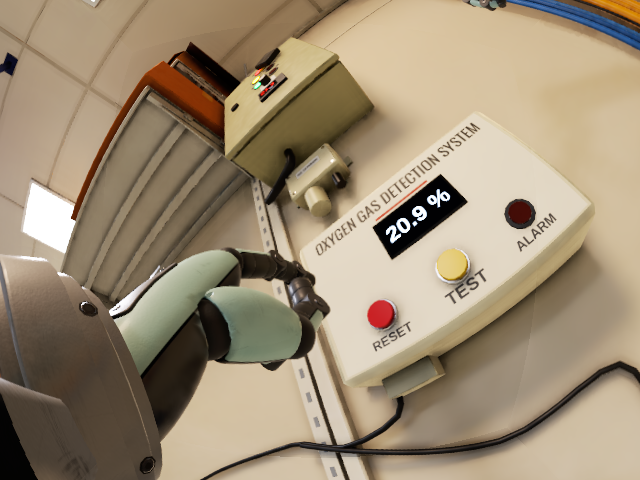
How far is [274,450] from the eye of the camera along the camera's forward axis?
0.35 meters

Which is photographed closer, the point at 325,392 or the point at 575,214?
the point at 575,214

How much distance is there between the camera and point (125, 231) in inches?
30.95

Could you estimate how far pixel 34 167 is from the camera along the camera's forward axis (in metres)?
1.16

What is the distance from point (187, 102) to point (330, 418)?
29.37 inches

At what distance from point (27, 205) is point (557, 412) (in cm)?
276.7

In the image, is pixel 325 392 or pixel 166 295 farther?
pixel 325 392

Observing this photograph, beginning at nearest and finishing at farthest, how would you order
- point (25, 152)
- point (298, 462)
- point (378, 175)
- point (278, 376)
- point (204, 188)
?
1. point (298, 462)
2. point (278, 376)
3. point (378, 175)
4. point (204, 188)
5. point (25, 152)

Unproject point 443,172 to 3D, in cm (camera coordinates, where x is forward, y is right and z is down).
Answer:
(28.4, 13.9, -7.6)

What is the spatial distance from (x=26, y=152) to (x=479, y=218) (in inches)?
93.97

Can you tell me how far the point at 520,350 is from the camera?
0.781 feet

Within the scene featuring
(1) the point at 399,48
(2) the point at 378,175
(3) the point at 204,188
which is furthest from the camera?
(3) the point at 204,188

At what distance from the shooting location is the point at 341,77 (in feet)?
1.63

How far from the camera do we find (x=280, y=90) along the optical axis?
527 millimetres

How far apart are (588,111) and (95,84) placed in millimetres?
2022

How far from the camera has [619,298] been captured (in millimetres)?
175

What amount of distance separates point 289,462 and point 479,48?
0.89 m

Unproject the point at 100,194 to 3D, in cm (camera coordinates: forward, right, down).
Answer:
(66.1, -67.7, -14.0)

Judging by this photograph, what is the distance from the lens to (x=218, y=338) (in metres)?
0.07

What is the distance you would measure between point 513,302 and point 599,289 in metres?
0.12

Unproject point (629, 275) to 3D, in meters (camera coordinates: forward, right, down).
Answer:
(0.172, 0.357, 0.041)

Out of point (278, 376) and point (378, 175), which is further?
point (378, 175)

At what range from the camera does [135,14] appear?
0.88 m
